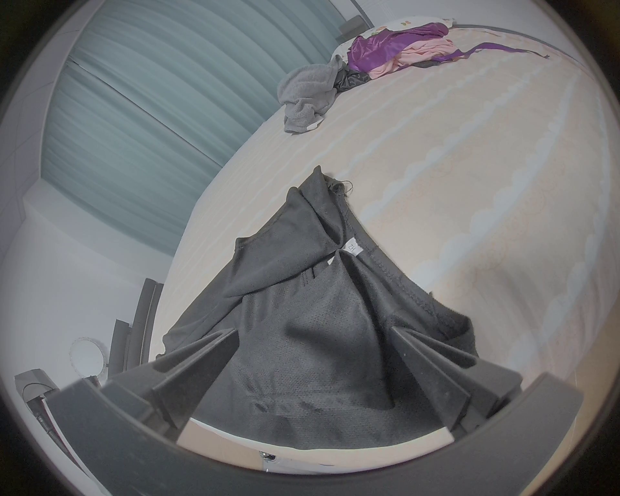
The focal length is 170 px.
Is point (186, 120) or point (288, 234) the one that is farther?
point (186, 120)

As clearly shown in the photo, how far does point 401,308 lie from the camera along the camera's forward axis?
92 mm

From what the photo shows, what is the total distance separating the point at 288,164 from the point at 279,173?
2.5cm

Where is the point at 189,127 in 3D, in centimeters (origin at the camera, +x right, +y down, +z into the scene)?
(-105.1, -103.4, 104.6)

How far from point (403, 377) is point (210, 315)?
0.881 feet

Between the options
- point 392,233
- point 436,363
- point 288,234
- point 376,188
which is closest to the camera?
point 436,363

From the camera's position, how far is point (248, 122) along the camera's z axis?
1.185m

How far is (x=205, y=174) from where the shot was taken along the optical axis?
141.1 cm

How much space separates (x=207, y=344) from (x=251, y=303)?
0.398 ft

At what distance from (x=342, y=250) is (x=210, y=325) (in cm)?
24.0

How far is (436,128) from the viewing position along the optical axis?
13.3 cm

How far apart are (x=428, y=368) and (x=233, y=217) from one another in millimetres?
412

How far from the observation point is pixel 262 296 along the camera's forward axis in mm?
180

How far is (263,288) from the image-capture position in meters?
0.185

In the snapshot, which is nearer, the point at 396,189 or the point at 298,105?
the point at 396,189

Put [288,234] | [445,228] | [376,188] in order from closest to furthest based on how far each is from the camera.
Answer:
[445,228], [376,188], [288,234]

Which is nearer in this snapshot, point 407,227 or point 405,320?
point 405,320

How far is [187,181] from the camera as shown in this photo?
54.95 inches

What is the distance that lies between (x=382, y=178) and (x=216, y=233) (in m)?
0.412

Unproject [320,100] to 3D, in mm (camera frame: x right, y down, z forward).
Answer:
(24, -368, 340)

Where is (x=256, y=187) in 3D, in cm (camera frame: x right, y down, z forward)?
(-12.3, -13.5, 35.9)

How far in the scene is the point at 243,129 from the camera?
47.98 inches

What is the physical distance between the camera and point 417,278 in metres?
0.101
